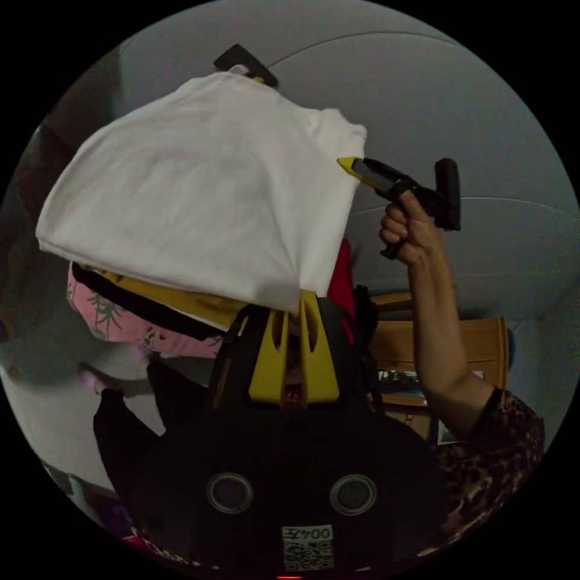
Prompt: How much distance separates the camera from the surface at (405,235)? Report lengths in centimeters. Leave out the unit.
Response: 16.1

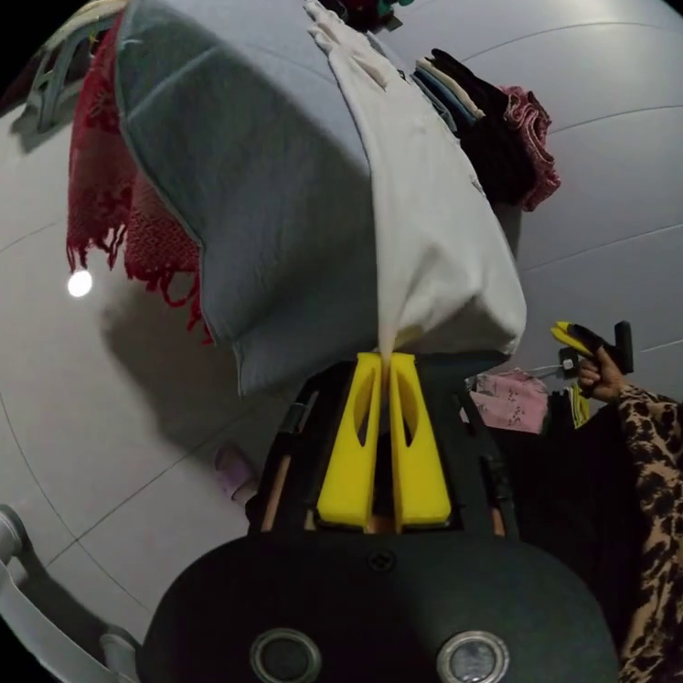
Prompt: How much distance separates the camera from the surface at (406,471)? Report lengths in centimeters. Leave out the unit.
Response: 6.7

